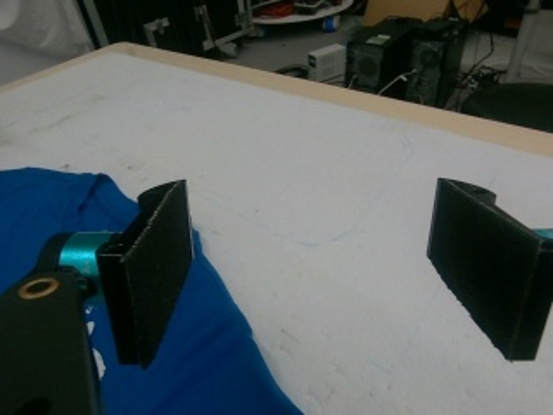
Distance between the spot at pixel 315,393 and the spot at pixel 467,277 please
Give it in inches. 5.3 inches
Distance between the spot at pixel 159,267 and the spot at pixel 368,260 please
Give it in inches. 7.8 inches
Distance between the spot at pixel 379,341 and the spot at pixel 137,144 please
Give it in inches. 12.8 inches
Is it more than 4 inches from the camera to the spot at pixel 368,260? yes
